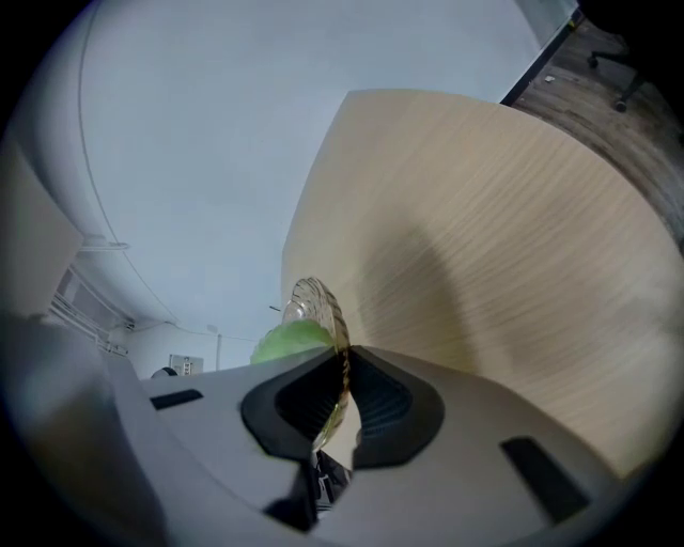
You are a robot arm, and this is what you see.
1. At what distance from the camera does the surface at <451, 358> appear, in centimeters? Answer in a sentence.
The z-distance from the camera to the surface at <451, 358> is 10.6 centimeters.
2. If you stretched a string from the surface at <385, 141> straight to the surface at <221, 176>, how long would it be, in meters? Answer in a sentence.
The Euclidean distance from the surface at <385, 141> to the surface at <221, 176> measures 0.787 meters.
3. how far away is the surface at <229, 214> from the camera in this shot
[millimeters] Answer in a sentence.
The surface at <229, 214> lies at roughly 755 millimeters from the camera.
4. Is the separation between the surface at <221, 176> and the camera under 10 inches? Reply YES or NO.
NO.
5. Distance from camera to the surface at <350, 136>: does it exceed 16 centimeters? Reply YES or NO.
YES.
